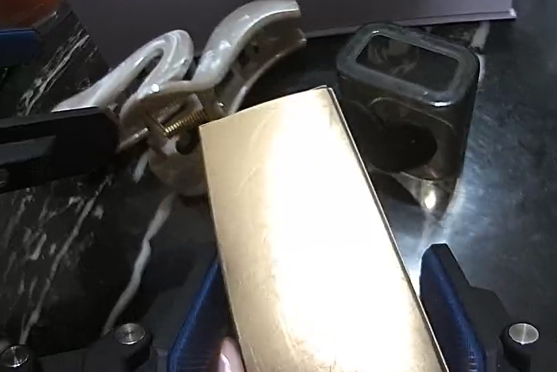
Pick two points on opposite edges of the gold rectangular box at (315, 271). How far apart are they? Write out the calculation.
Actual size ≈ 4.3 cm
Edge pixels: (229, 301), (395, 245)
Apparent size = √((395 − 229)² + (301 − 245)²) = 175 px
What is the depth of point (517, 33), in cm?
18.4
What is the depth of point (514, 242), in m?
0.129
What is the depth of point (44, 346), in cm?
12.7
